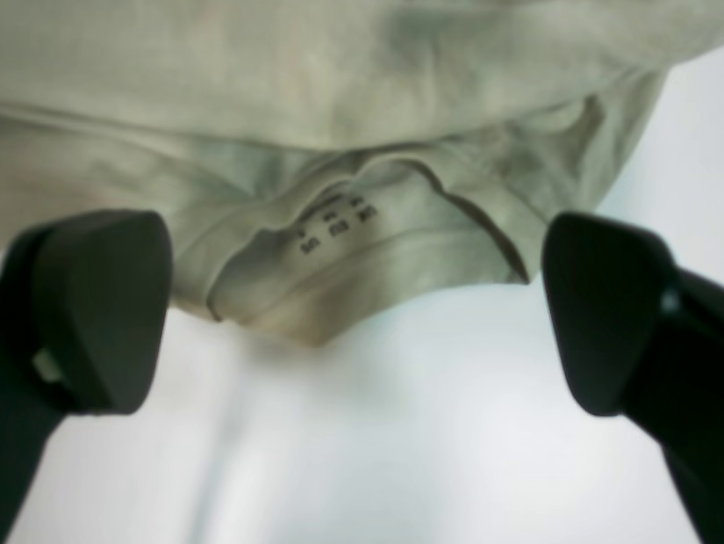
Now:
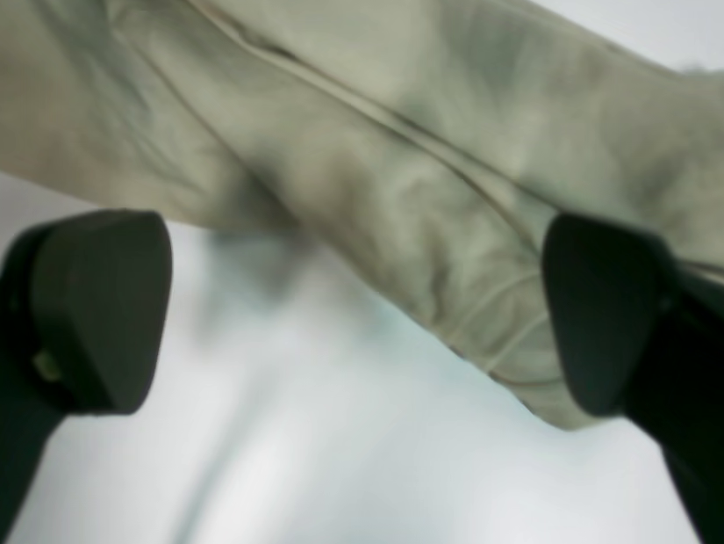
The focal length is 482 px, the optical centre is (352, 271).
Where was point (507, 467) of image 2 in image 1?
[295, 411]
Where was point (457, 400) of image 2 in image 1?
[227, 365]
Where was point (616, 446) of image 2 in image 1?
[396, 355]
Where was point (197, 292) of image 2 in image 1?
out of view
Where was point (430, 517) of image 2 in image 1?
[232, 484]
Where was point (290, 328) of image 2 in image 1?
hidden
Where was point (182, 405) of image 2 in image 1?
out of view
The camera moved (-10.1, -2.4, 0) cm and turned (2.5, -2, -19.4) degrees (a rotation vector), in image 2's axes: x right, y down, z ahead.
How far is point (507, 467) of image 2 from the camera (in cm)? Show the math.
Match in image 1: (295, 411)
Lens distortion: small
With the camera's turn undone = (295, 411) rotated by (-2.5, 2, 19.4) degrees = (264, 408)
Disparity in x = 264 - 507 = -243 px
Pixels from centre = 264 - 352 = -88 px
Depth = (focal length · move right - pixels from centre · move ahead) / disparity = (482 · (-10.1) - (-88) · 0) / (-243) = (-4868.2 - 0) / (-243) = -4868.2 / (-243) = 20.0 cm
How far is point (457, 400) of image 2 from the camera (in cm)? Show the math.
Match in image 1: (227, 365)
Lens distortion: small
With the camera's turn undone = (227, 365) rotated by (-2.5, 2, 19.4) degrees = (216, 341)
Disparity in x = 216 - 457 = -241 px
Pixels from centre = 216 - 352 = -136 px
Depth = (focal length · move right - pixels from centre · move ahead) / disparity = (482 · (-10.1) - (-136) · 0) / (-241) = (-4868.2 - 0) / (-241) = -4868.2 / (-241) = 20.2 cm
